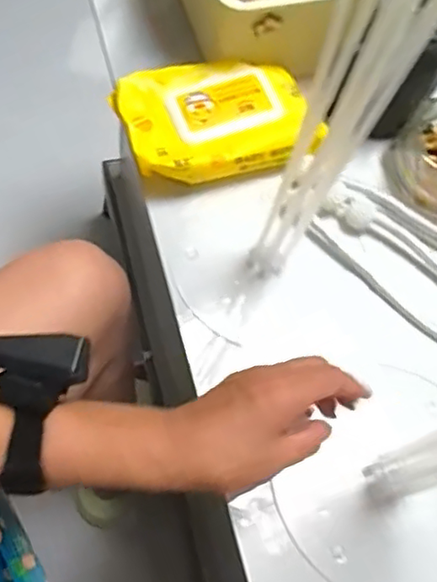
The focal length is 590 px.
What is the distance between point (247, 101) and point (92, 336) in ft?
0.827

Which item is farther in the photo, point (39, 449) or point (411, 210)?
point (411, 210)

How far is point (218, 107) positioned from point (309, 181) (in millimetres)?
104

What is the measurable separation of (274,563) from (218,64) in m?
0.421

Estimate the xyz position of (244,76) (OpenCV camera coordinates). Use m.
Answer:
(0.021, -0.197, 0.541)

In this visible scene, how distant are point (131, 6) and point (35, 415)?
47.7cm

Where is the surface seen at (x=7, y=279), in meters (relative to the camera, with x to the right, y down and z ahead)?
(-0.188, -0.011, 0.497)

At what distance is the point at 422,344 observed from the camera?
519 mm

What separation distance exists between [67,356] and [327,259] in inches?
10.48

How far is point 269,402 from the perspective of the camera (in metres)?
0.365

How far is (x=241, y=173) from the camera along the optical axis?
0.533 meters

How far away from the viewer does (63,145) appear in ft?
8.402

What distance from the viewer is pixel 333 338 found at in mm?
517

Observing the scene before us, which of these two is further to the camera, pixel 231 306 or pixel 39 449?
pixel 231 306

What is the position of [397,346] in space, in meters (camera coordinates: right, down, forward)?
(0.138, 0.042, 0.519)

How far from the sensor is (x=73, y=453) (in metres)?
0.340

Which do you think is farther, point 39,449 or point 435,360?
point 435,360

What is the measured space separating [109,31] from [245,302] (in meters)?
0.323

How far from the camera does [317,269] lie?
525 millimetres

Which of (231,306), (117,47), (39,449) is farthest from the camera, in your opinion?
(117,47)

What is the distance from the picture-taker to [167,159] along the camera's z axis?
19.66 inches

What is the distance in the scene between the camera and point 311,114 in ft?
1.761

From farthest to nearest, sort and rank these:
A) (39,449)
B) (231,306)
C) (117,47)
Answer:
(117,47) → (231,306) → (39,449)
